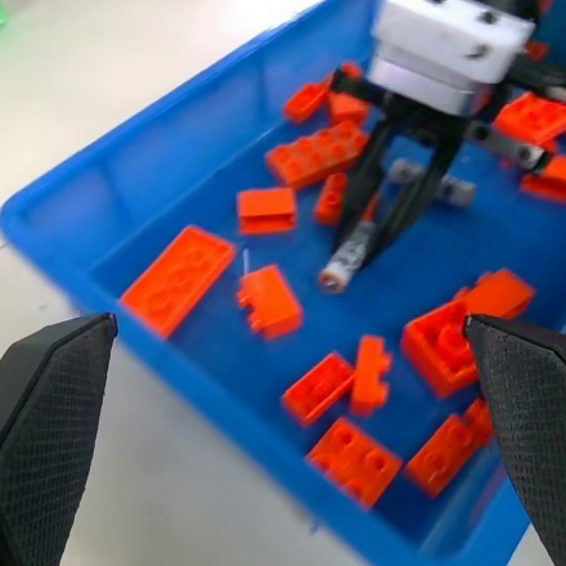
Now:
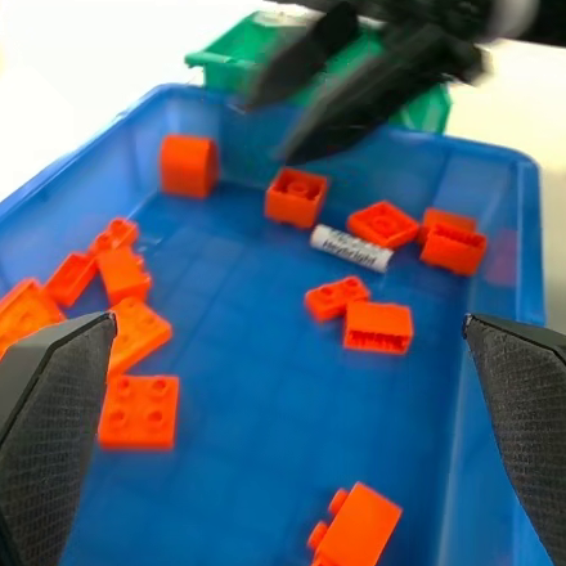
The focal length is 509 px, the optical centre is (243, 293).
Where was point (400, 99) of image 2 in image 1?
out of view
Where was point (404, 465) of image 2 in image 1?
[547, 278]
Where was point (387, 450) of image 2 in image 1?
[535, 266]
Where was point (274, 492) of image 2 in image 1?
[433, 269]
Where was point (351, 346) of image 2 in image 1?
[527, 189]
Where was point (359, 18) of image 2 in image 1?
out of view
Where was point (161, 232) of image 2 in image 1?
hidden
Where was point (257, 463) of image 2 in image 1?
[425, 250]
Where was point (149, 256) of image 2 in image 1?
hidden
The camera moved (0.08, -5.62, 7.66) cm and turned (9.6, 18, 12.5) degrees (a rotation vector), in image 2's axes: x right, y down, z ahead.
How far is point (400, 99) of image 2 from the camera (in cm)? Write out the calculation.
Match in image 1: out of view, so can't triangulate
Estimated depth ≈ 20.5 cm
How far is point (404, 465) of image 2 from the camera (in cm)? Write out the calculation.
Match in image 1: (547, 278)
Lens distortion: small
Corrected for the turn = (547, 278) rotated by (-9.6, -18, -12.5) degrees = (360, 319)
Disparity in y = 319 - 465 = -146 px
Pixels from centre = 319 - 293 = 26 px
Depth = (focal length * move down - pixels from centre * move ahead) / disparity = (509 * (-5.62) - 26 * 7.66) / (-146) = (-2860.58 - 199.16) / (-146) = -3059.74 / (-146) = 21.0 cm
